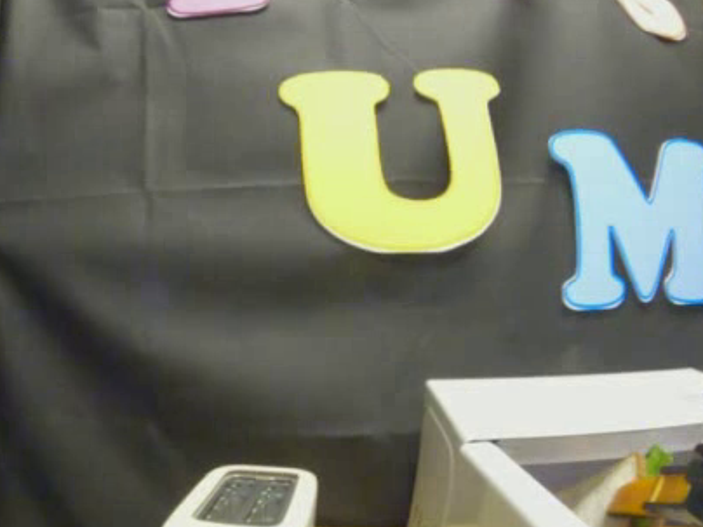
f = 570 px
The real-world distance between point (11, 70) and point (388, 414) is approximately 92 centimetres.
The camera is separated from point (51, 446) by 74 centimetres.
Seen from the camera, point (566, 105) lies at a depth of 90 centimetres.
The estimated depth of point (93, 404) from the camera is 76 centimetres.
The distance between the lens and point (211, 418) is 77 centimetres.
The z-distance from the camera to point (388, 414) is 80 centimetres.
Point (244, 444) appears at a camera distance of 77 centimetres.
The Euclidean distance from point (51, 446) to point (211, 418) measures 27 centimetres.
